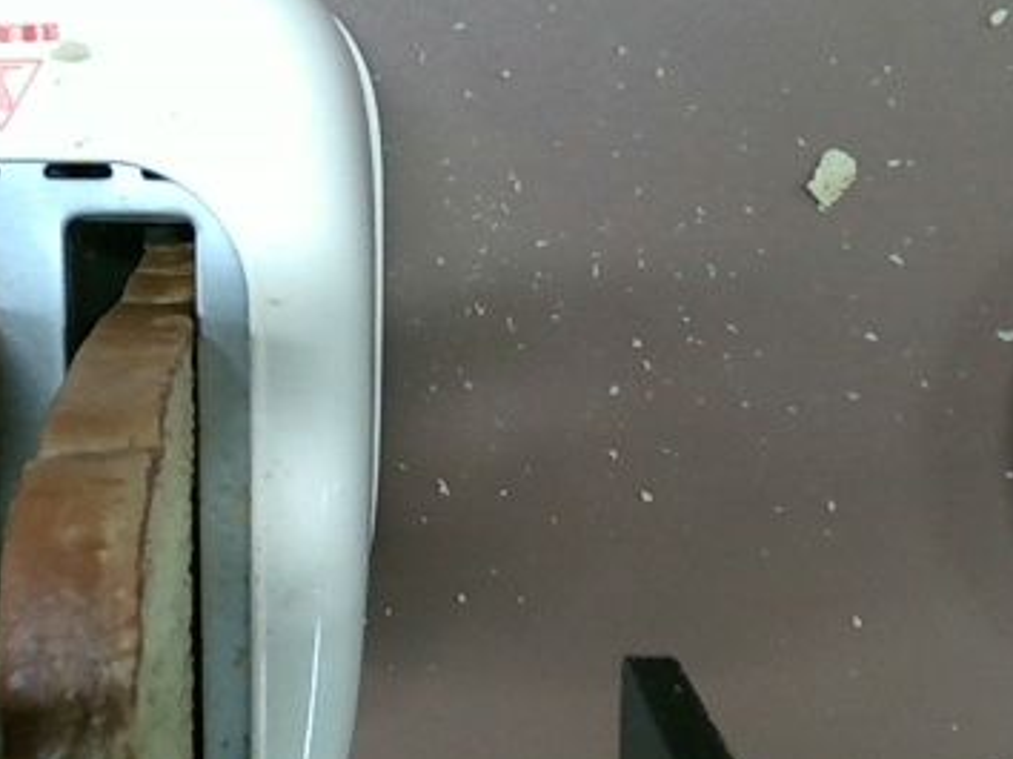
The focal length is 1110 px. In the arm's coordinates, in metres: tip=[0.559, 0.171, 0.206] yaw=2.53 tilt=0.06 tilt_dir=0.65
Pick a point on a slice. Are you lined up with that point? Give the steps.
Slice: at (93, 614)
Going straight down, the gripper lands at: (320, 534)
Gap right in the picture ≈ -0.025 m
Gap up in the picture ≈ 0.019 m, ignoring height (the point only appears below the landing spot because of the viewpoint)
Picture right, in the arm's axes = (cos(yaw), sin(yaw)) = (cos(2.53), sin(2.53)) = (-0.819, 0.574)
Picture up, in the arm's axes = (-sin(yaw), cos(yaw)) = (-0.574, -0.819)
Move = gap right * picture right + gap up * picture up = -0.025 * (-0.819, 0.574) + 0.019 * (-0.574, -0.819) = (0.010, -0.030) m
Target = tip + move = (0.559, 0.171) + (0.010, -0.030) = (0.569, 0.141) m
Distance to move = sqrt(0.010^2 + (-0.030)^2) = 0.032 m
Lined up (within 0.02 m)? 0.032 >= 0.02, so no
